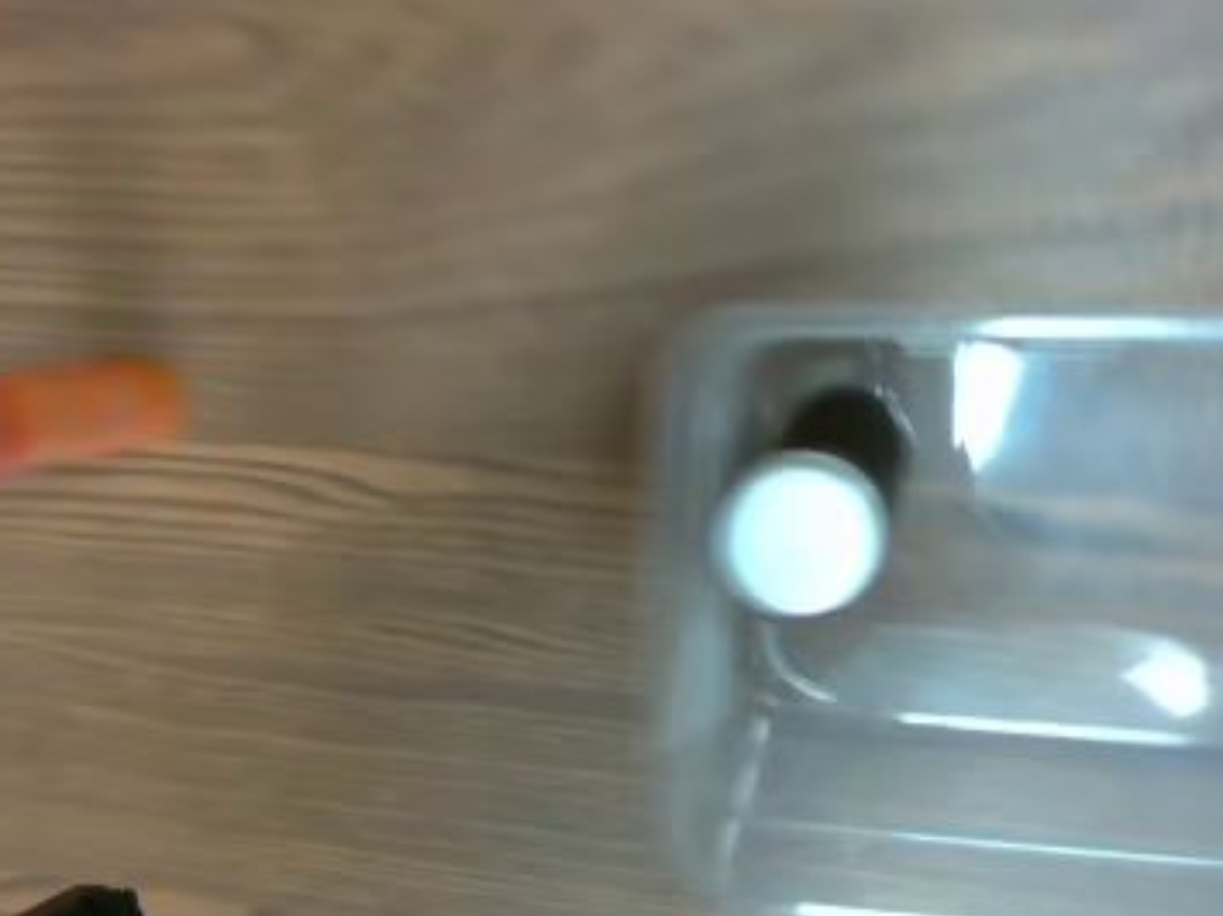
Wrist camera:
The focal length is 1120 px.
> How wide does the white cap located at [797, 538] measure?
33 millimeters.
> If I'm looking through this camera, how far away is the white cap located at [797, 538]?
212 millimeters.
